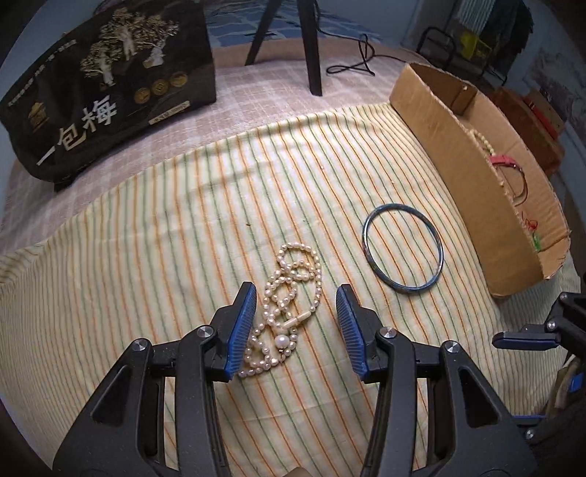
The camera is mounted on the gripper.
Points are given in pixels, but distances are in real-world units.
[request] What is the distance between pixel (434, 174) and pixel (135, 394), measured point to point? Roughly is fine.
[reply] 259 millimetres
[request] Which has more distance from the camera: pixel (323, 162) or pixel (423, 380)?
[reply] Pixel (323, 162)
[request] At what distance from the camera does pixel (162, 316) appear? Roughly is fine.
[reply] 119 millimetres
[request] Please report the distance between the lens and pixel (434, 174). Roughly is fine.
[reply] 187 millimetres
[request] Please estimate how far pixel (162, 316) lies from pixel (412, 339). Roughly is fine.
[reply] 164 millimetres
[request] Of pixel (279, 273) and pixel (135, 394), which has the smaller depth?
[reply] Pixel (135, 394)
[request] Range to pixel (412, 339)? Roughly is fine.
[reply] 125 millimetres
